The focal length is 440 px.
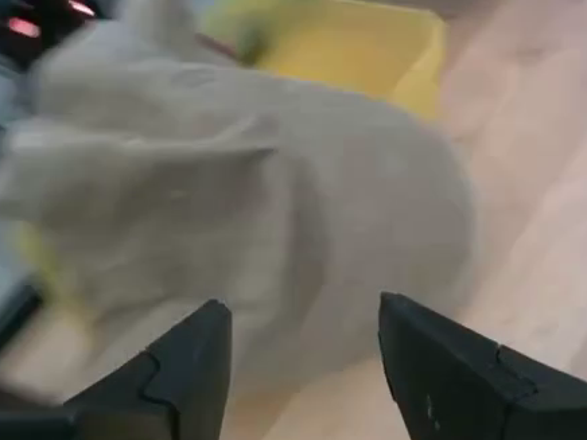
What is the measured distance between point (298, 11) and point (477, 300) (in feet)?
0.722

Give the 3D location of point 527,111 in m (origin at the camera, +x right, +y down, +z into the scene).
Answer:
(0.143, -0.067, 0.279)

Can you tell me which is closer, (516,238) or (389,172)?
(389,172)

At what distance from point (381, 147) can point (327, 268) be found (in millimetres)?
55

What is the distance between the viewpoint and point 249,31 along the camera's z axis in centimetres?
34.7

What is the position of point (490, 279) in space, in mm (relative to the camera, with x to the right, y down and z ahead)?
(102, 31, 234)

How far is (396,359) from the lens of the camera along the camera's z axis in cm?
9.4

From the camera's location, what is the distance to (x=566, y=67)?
28.6 centimetres

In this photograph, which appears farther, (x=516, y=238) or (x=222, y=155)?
(x=516, y=238)

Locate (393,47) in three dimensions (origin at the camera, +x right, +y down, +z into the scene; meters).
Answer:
(0.060, -0.104, 0.270)

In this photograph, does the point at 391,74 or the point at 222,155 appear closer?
the point at 222,155

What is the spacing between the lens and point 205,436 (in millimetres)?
76

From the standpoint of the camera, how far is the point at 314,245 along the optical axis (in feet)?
0.569

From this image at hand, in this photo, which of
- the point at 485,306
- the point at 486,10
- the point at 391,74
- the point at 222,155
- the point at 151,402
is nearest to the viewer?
the point at 151,402

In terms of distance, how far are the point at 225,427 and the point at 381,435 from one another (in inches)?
3.34

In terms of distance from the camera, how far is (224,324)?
0.296ft

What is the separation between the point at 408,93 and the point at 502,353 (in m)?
0.186

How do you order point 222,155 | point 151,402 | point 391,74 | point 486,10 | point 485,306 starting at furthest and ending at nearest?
point 486,10
point 391,74
point 485,306
point 222,155
point 151,402

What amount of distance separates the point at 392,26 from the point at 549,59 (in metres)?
0.111

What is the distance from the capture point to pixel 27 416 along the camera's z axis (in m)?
0.033

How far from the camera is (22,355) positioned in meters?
0.309

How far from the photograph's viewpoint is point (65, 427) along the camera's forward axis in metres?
0.033
